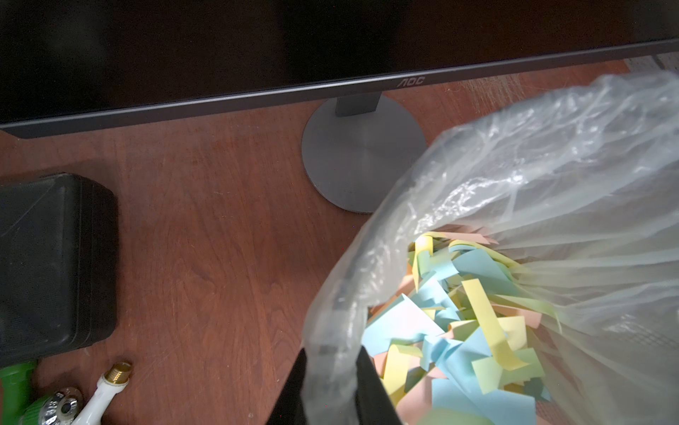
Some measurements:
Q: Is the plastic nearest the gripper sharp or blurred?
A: Blurred
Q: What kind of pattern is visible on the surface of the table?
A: The table surface shows a wood-grain pattern.
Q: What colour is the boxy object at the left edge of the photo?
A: The boxy object at the left edge is black.
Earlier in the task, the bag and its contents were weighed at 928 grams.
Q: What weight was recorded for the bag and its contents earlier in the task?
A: 928 grams
Q: What's the distance from my viewpoint to the spot at pixel column 438, row 403? [m]
A: 0.165 metres
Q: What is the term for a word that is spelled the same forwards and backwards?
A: A palindrome
